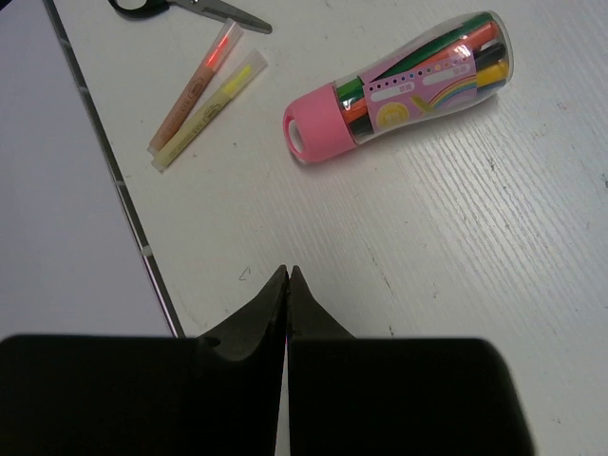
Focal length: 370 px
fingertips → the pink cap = 113 mm.
